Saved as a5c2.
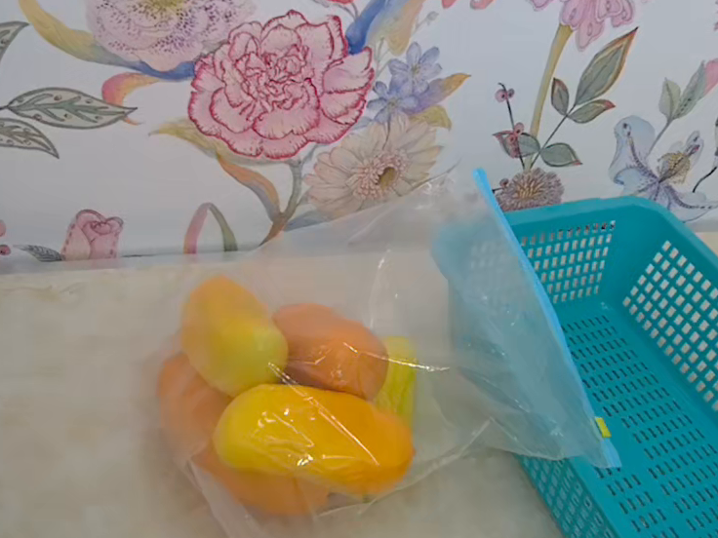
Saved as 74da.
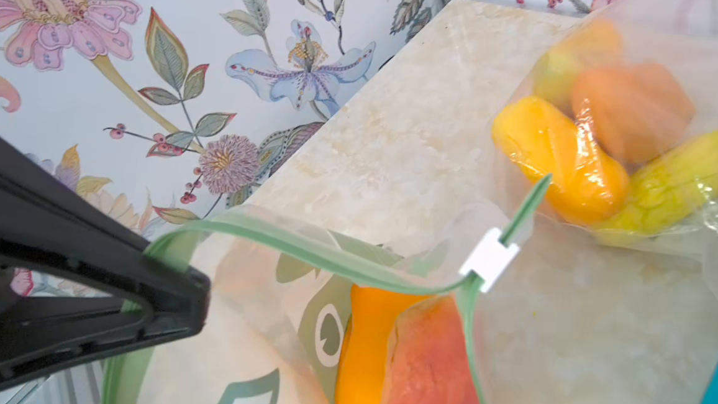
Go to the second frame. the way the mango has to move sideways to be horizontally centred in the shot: left.
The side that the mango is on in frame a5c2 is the left.
